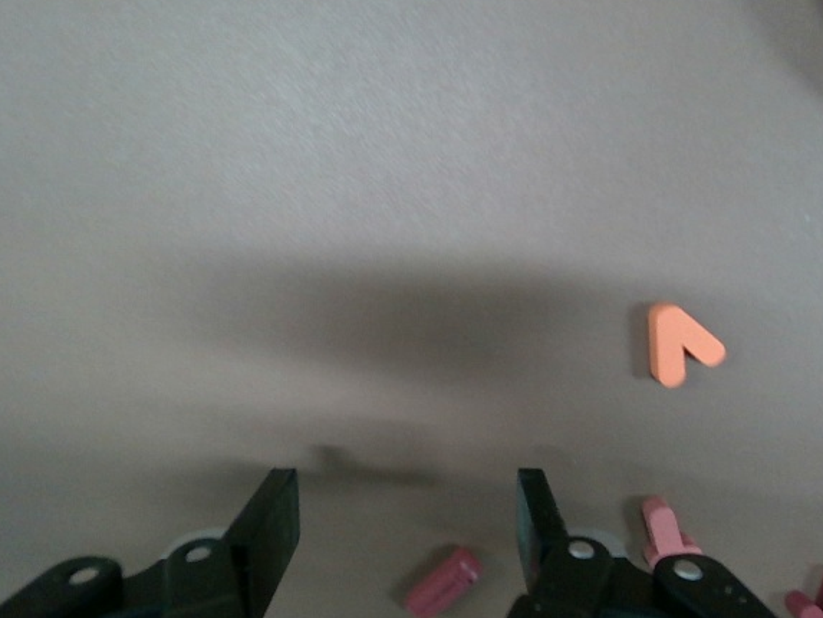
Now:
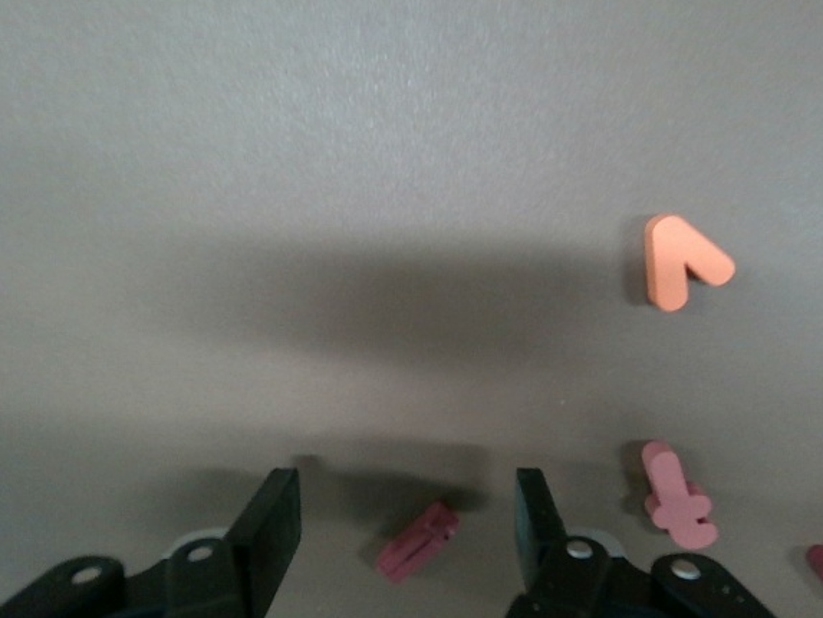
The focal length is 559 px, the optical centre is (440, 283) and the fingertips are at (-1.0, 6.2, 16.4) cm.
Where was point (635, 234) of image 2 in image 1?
[640, 318]
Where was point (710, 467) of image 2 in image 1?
[701, 522]
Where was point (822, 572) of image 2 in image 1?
[798, 616]
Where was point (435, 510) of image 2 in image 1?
[459, 556]
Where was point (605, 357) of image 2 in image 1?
[611, 420]
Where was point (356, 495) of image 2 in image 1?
[384, 536]
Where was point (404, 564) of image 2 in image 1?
[432, 604]
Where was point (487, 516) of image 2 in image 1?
[506, 560]
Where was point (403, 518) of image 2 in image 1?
[431, 563]
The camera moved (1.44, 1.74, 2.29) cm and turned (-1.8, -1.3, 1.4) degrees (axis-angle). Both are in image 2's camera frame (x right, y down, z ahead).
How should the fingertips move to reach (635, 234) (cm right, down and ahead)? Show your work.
Match in image 1: (640, 318)
Lens distortion: small
Without the rotation = (640, 318) rotated by (1.8, 1.3, -1.4) degrees = (655, 296)
Parallax in y = 296 − 234 = 62 px
Pixels from centre = 296 − 283 = 13 px
Depth = (focal length × move down − pixels from centre × move ahead) / parallax = (559 × 1.74 − 13 × 2.29) / 62 = (972.66 − 29.77) / 62 = 942.89 / 62 = 15.2 cm
Right of the camera = (x − centre x) × depth / focal length = (635 − 440) × 15.2 / 559 = 5.3 cm
Down from the camera = (y − centre y) × depth / focal length = (234 − 283) × 15.2 / 559 = -1.3 cm
Offset = (right, down, depth) − fingertips = (5.3, -1.3, 15.2) − (-1.0, 6.2, 16.4) = (6.3, -7.5, -1.2) cm
Between the fingers? no
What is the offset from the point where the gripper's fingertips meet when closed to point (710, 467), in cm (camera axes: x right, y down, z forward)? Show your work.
Match in image 1: (701, 522)
Lens distortion: small
Without the rotation = (701, 522) rotated by (1.8, 1.3, -1.4) degrees = (719, 497)
Parallax in y = 497 − 467 = 30 px
Pixels from centre = 497 − 283 = 214 px
Depth = (focal length × move down − pixels from centre × move ahead) / parallax = (559 × 1.74 − 214 × 2.29) / 30 = (972.66 − 490.06) / 30 = 482.6 / 30 = 16.1 cm
Right of the camera = (x − centre x) × depth / focal length = (710 − 440) × 16.1 / 559 = 7.8 cm
Down from the camera = (y − centre y) × depth / focal length = (467 − 283) × 16.1 / 559 = 5.3 cm
Offset = (right, down, depth) − fingertips = (7.8, 5.3, 16.1) − (-1.0, 6.2, 16.4) = (8.8, -0.9, -0.3) cm
Between the fingers? no
